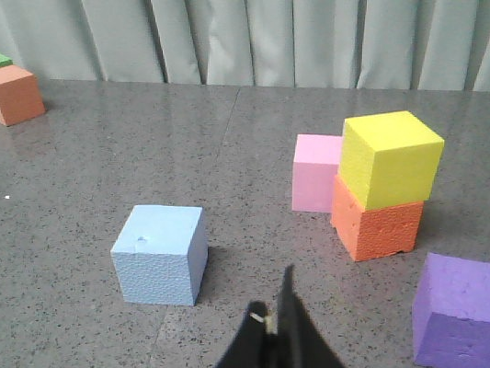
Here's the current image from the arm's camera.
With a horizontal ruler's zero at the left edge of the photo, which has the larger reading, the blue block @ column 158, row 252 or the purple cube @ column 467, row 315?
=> the purple cube
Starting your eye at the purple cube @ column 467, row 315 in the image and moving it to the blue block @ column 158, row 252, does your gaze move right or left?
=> left
